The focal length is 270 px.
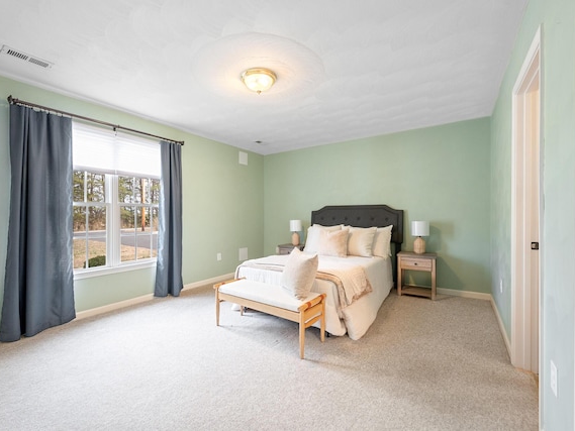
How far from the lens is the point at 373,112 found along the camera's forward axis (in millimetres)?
3535

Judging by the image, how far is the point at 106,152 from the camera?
3.28 meters

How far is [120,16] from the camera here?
179 cm

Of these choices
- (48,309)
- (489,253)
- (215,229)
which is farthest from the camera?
(215,229)

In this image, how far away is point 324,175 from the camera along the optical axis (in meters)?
5.02

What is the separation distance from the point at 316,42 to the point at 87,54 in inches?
73.9

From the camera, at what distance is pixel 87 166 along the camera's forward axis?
310cm

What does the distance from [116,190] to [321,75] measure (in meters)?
2.82

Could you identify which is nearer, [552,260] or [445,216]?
[552,260]

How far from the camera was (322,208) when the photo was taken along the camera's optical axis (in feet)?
16.3

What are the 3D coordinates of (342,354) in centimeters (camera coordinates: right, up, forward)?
(46, -117, 230)

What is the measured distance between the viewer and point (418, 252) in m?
3.94

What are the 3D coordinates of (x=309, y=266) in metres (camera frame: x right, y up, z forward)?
(0.20, -0.47, 2.48)

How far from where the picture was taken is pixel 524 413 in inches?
64.0

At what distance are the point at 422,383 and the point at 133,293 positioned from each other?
134 inches

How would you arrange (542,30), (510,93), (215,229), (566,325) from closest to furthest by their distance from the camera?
(566,325)
(542,30)
(510,93)
(215,229)

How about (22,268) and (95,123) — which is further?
(95,123)

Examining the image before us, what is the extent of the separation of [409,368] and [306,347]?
2.72 ft

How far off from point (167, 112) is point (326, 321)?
3165mm

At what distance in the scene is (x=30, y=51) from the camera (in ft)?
7.08

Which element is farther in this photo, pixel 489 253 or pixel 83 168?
pixel 489 253

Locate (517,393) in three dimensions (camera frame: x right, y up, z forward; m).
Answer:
(1.49, -1.15, 1.81)

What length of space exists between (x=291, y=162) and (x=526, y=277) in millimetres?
4049
